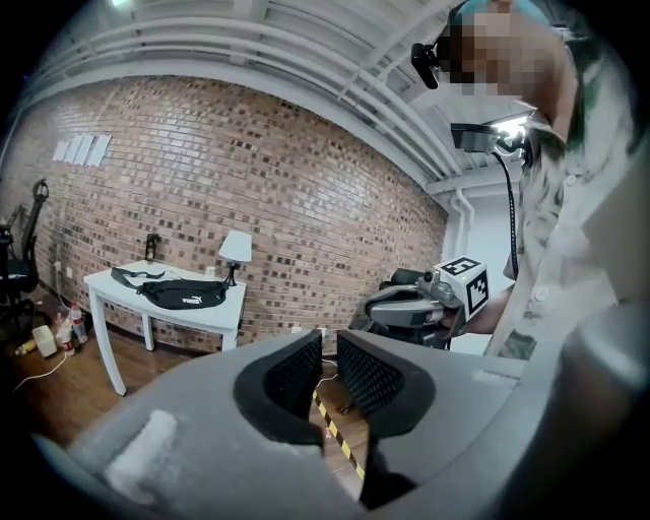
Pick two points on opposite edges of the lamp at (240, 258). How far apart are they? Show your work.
True size ≈ 17.0 cm
Opposite edges: (223, 258), (251, 258)
Apparent size = 251 - 223 = 28 px
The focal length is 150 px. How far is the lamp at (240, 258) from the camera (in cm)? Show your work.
Distance from the camera = focal length · true size / apparent size = 150 · 17.0 / 28 = 91.1 cm
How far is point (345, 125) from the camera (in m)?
1.249
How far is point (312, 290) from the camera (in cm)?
132.2
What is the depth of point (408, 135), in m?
1.230
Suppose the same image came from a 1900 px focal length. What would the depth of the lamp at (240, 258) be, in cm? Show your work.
Distance from the camera = focal length · true size / apparent size = 1900 · 17.0 / 28 = 1153.6 cm
